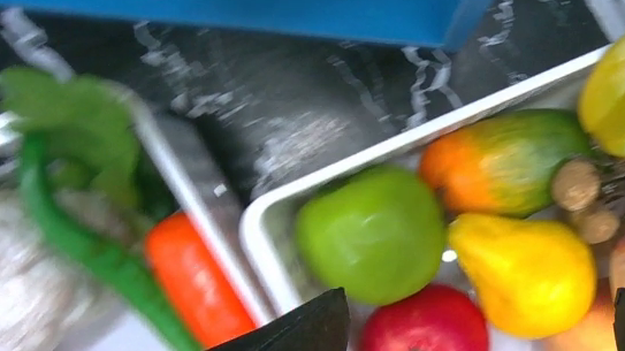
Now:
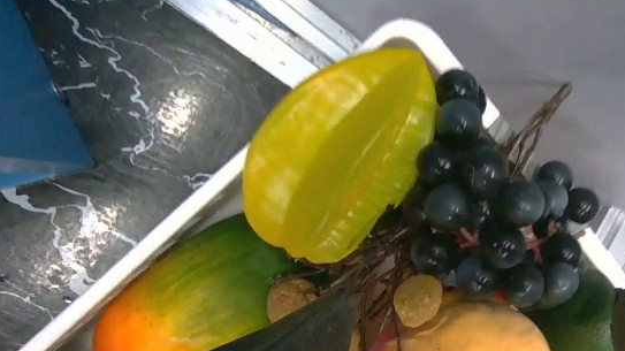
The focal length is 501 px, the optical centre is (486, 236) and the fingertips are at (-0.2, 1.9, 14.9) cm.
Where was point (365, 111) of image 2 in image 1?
out of view
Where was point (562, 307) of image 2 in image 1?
out of view
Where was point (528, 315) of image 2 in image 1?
out of view
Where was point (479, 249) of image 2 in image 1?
out of view
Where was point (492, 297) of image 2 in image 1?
out of view
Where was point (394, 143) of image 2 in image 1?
out of view
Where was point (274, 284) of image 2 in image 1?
[572, 159]
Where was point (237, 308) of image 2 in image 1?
[534, 169]
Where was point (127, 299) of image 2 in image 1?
[456, 137]
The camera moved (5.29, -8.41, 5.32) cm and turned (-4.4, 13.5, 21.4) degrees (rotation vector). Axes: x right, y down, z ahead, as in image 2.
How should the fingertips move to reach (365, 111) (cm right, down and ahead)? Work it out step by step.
Same point in image 1: out of view, so can't triangulate
Depth ≈ 18.8 cm
Right of the camera = (x − centre x) × depth / focal length = (365 − 486) × 18.8 / 501 = -4.5 cm
Down from the camera = (y − centre y) × depth / focal length = (111 − 236) × 18.8 / 501 = -4.7 cm
From the fingertips = (right, down, depth) − fingertips = (-4.5, -4.7, 18.8) − (-0.2, 1.9, 14.9) = (-4.3, -6.6, 3.9) cm
If I closed now, would that point be between the fingertips? no
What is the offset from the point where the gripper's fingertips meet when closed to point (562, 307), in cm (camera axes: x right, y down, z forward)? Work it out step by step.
Same point in image 1: out of view, so can't triangulate
Depth ≈ 23.1 cm
Right of the camera = (x − centre x) × depth / focal length = (562 − 486) × 23.1 / 501 = 3.5 cm
Down from the camera = (y − centre y) × depth / focal length = (307 − 236) × 23.1 / 501 = 3.3 cm
From the fingertips = (right, down, depth) − fingertips = (3.5, 3.3, 23.1) − (-0.2, 1.9, 14.9) = (3.7, 1.4, 8.2) cm
If I closed now, would that point be between the fingertips? no
